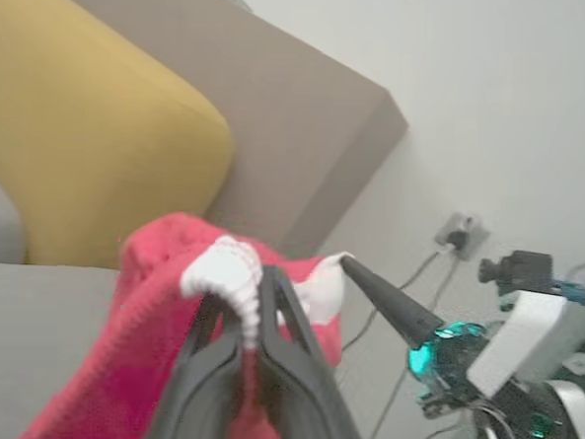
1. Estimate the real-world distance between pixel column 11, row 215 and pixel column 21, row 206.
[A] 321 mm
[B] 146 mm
[B]
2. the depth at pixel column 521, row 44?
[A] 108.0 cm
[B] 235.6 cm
[A]
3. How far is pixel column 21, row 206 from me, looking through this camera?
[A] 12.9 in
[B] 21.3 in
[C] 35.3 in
[C]
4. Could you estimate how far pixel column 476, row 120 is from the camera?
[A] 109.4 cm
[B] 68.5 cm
[A]
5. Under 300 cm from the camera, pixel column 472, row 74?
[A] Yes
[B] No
[A]
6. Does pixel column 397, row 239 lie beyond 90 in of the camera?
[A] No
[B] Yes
[A]
